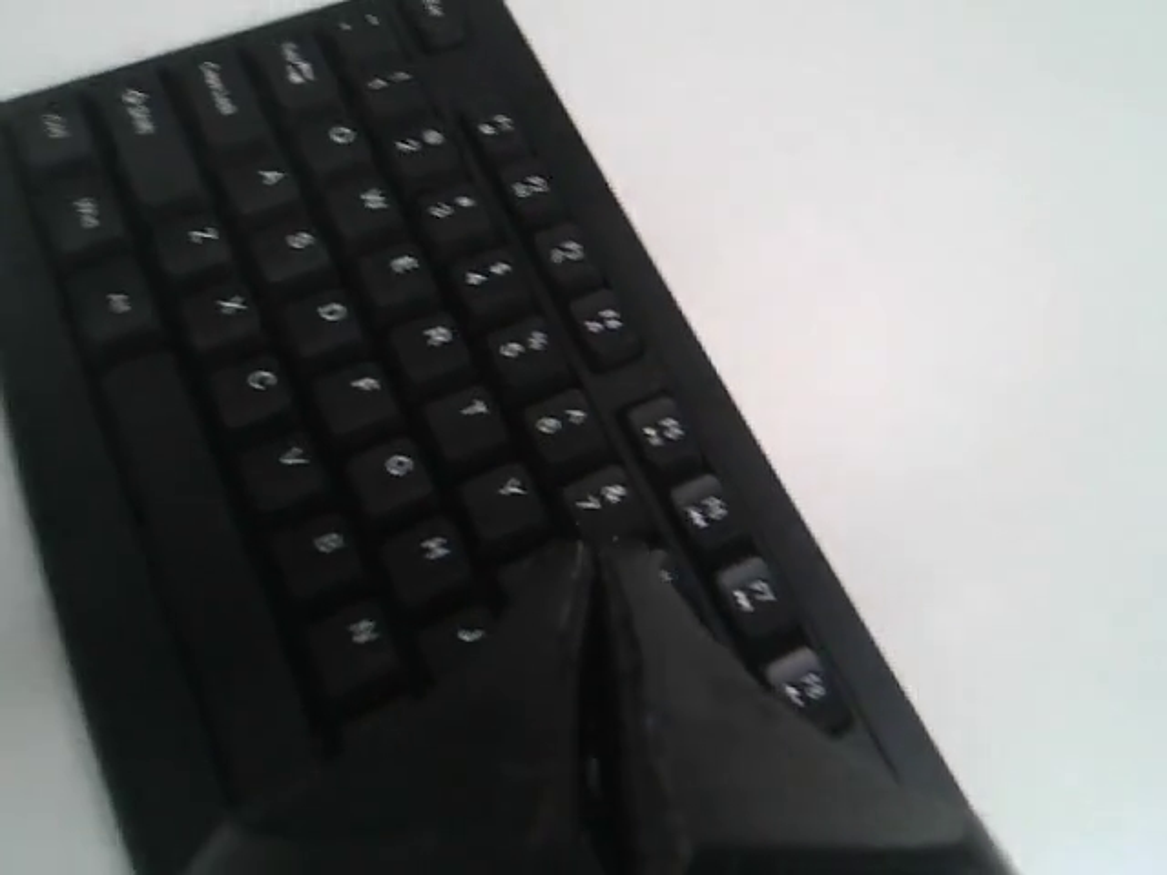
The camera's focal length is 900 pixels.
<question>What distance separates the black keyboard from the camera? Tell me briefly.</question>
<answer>The z-distance from the camera to the black keyboard is 20.1 centimeters.</answer>
